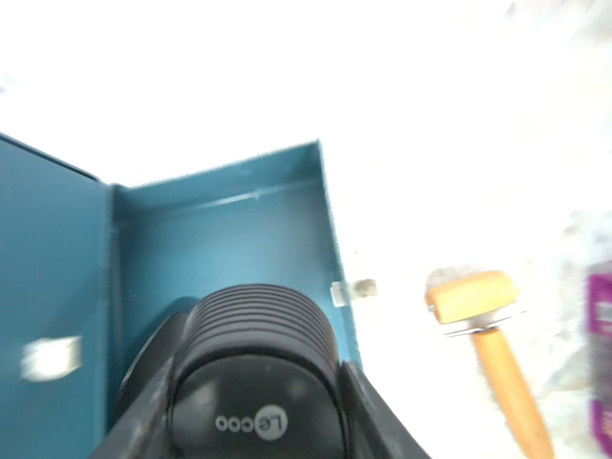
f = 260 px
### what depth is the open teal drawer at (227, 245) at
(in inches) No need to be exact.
Roughly 9 inches.

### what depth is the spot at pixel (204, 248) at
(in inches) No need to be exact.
Roughly 9 inches.

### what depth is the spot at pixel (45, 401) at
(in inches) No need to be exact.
Roughly 4 inches.

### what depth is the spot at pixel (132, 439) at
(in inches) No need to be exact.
Roughly 2 inches.

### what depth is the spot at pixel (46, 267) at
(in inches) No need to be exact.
Roughly 4 inches.

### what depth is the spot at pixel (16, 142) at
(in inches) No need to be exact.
Roughly 4 inches.

